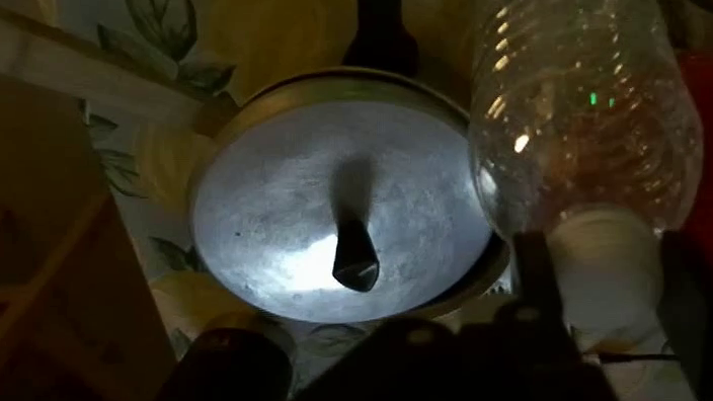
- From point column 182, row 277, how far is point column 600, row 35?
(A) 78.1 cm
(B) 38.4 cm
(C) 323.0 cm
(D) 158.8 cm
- (B) 38.4 cm
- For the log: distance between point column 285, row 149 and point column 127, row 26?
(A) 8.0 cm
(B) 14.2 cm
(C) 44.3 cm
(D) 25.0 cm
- (B) 14.2 cm
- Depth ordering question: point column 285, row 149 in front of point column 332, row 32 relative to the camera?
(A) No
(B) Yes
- (B) Yes
